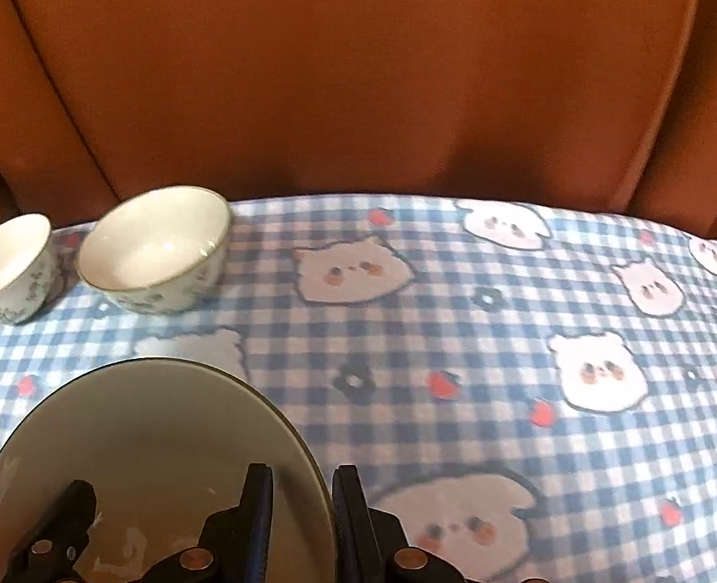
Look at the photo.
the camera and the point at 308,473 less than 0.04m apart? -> no
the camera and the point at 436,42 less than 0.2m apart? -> no
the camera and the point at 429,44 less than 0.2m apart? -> no
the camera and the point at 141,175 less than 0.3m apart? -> no
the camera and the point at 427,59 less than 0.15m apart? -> no
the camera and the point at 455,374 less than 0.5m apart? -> yes
